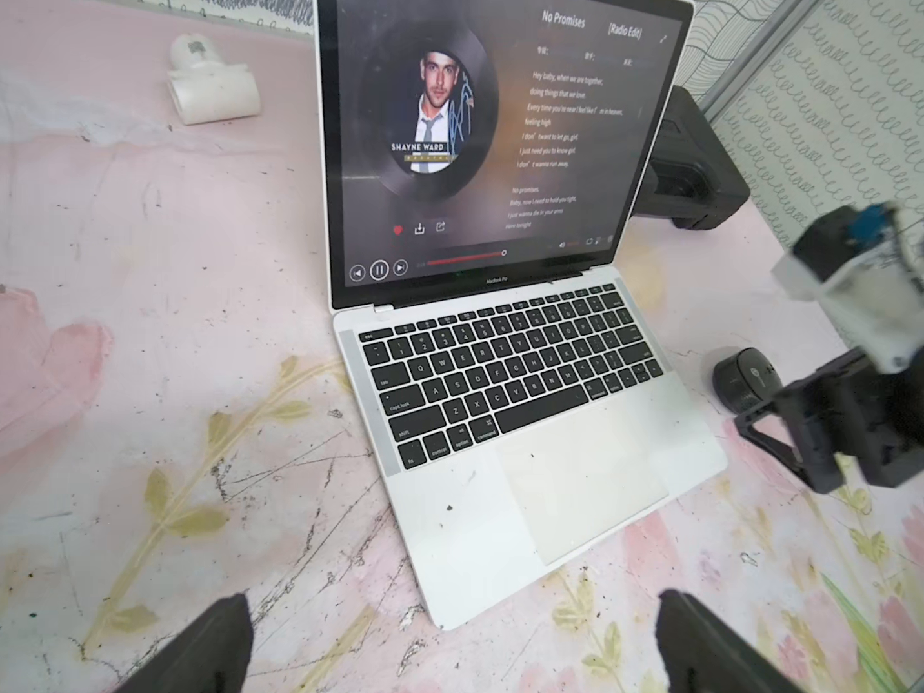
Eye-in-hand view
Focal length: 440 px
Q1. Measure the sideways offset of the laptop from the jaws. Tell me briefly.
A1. Just about 1.1 inches to the right.

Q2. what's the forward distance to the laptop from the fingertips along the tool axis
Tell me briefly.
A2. 11.1 inches in the pointing direction.

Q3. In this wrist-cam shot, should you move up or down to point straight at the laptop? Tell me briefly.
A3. Camera frame says up.

